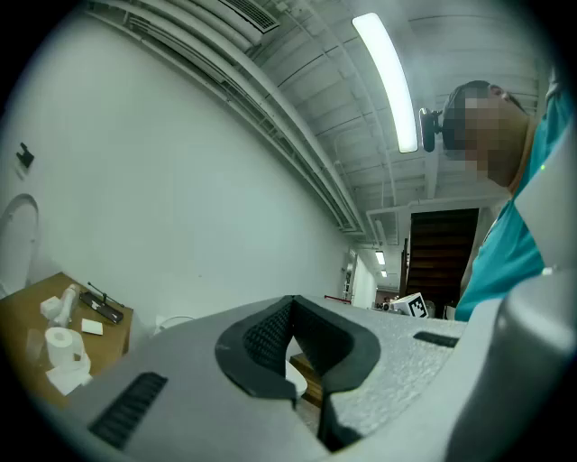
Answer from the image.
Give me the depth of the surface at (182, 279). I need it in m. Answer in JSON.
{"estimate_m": 0.817}
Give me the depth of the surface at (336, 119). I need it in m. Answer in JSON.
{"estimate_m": 1.287}
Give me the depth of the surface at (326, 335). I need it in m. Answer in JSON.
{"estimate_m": 0.068}
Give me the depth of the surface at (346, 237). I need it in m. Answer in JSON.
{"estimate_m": 3.184}
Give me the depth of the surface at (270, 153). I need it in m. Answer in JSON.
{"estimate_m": 1.509}
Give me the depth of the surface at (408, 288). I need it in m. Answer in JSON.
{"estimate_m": 2.605}
